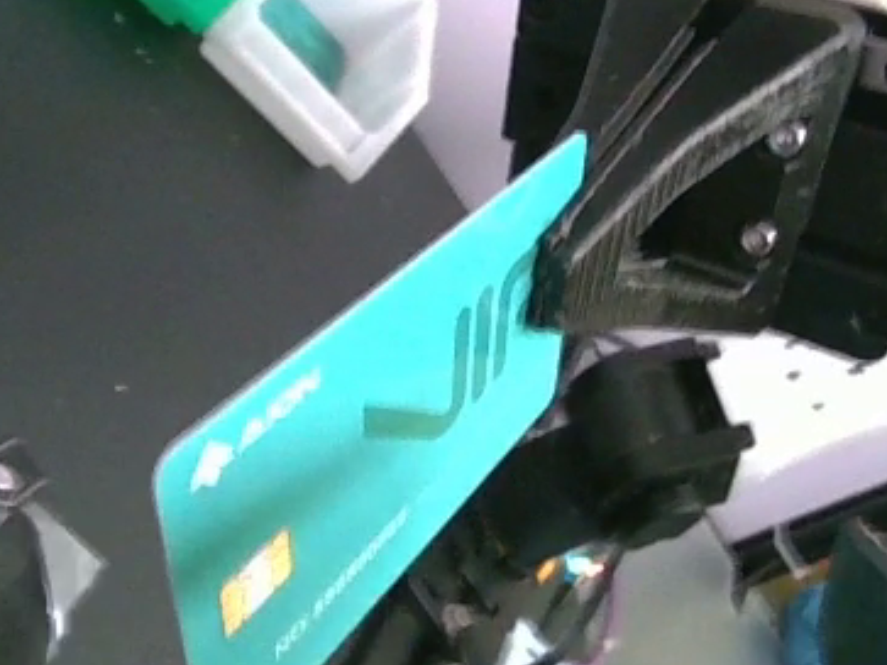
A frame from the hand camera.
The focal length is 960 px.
aim check on the teal-green credit card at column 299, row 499, tolerance 1.5 in Yes
How much more forward travel do the fingers need to be level with the teal-green credit card in inches? 0.5 in
